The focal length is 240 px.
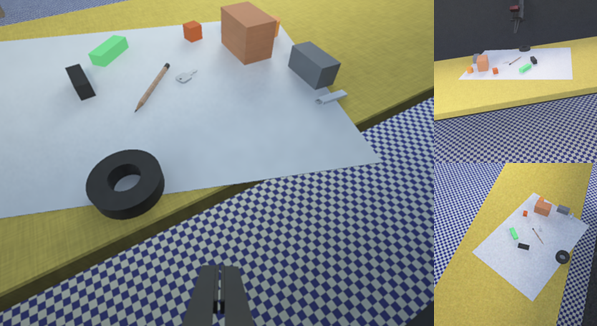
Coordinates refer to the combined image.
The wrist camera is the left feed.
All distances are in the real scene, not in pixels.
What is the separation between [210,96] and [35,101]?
0.808 feet

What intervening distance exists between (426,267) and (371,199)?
270 mm

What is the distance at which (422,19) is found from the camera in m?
0.474

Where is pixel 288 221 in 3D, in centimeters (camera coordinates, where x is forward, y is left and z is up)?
(93.9, -27.8, -22.6)

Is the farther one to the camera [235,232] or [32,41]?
[235,232]

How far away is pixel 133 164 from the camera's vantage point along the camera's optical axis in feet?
0.799

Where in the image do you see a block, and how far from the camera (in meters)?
(313, 65), 0.328 meters

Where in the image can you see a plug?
[331, 97]

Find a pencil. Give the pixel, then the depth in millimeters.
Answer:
(152, 86), 346 millimeters

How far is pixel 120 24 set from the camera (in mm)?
499

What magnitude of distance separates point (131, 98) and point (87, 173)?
12.9 cm

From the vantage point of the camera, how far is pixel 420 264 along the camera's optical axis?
2.718ft

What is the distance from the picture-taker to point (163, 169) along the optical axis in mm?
262

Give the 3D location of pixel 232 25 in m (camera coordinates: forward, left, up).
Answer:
(0.376, -0.024, 0.214)

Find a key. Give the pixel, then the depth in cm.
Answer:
[186, 76], 36.5 cm

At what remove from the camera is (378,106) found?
31.7 centimetres

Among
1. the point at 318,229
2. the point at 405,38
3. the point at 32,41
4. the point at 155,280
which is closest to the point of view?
the point at 405,38

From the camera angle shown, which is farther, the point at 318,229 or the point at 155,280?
the point at 318,229

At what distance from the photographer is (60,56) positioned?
1.379 ft

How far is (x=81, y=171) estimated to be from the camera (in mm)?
264

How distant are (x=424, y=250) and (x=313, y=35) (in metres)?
0.879
